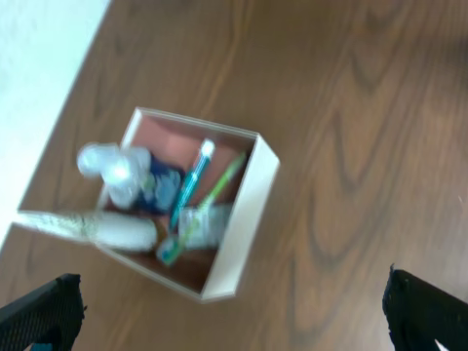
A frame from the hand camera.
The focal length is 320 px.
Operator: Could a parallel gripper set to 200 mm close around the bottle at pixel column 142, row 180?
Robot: yes
